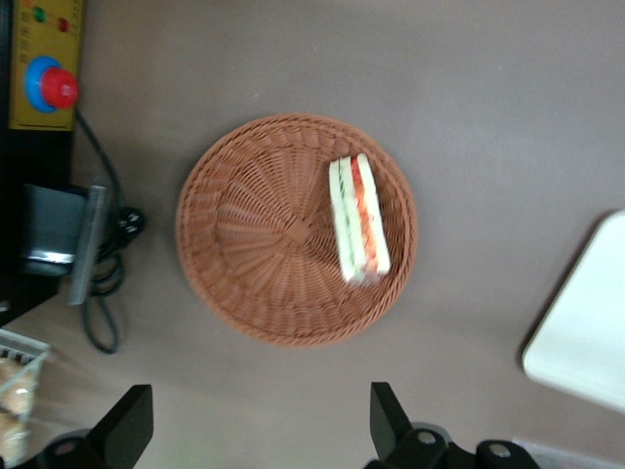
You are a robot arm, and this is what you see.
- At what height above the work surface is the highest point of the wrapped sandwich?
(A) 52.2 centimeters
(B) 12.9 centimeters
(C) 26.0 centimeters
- (B) 12.9 centimeters
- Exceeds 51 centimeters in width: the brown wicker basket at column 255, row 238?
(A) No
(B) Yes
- (A) No
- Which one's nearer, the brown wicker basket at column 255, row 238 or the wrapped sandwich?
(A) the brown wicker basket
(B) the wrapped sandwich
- (B) the wrapped sandwich
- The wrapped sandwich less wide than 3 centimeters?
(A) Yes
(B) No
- (B) No
